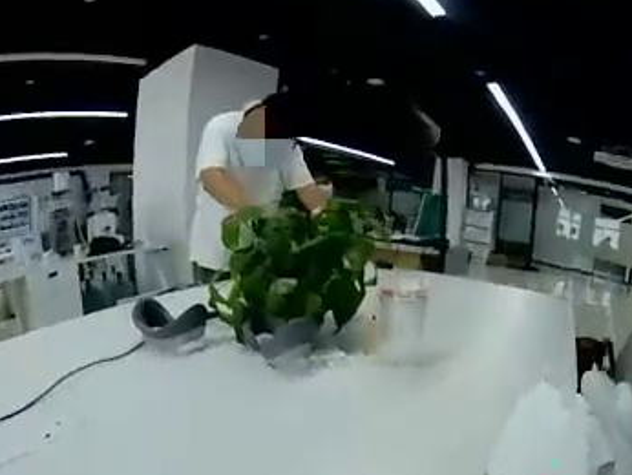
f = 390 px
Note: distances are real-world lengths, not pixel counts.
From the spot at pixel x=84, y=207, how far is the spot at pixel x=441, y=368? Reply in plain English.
Measured point to point, the spot at pixel x=84, y=207 and the spot at pixel x=441, y=368 are 5.99 meters apart.
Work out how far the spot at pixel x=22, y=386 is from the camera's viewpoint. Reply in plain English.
The estimated depth of the spot at pixel x=22, y=386 from the camera is 0.51 meters.
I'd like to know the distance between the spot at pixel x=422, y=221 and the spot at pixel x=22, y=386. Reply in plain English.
As the crow flies, the spot at pixel x=422, y=221 to the spot at pixel x=22, y=386 is 1.81 meters.
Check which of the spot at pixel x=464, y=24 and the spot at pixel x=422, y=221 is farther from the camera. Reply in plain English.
Comparing the spot at pixel x=422, y=221 and the spot at pixel x=464, y=24, the more distant object is the spot at pixel x=464, y=24.
